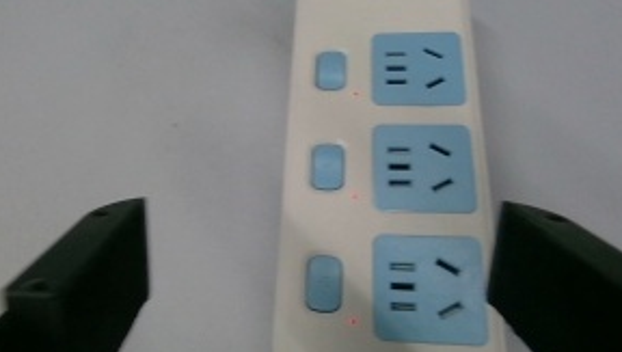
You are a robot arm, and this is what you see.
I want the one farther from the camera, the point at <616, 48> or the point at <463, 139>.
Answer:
The point at <616, 48> is farther.
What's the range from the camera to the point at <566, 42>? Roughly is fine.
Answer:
The depth is 219 millimeters.
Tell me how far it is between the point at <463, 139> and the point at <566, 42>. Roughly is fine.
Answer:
Best guess: 90 millimeters.
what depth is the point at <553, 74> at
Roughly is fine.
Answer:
It's 213 millimeters away.
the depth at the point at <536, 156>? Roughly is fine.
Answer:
198 millimeters.
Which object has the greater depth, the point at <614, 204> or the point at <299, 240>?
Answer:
My answer is the point at <614, 204>.
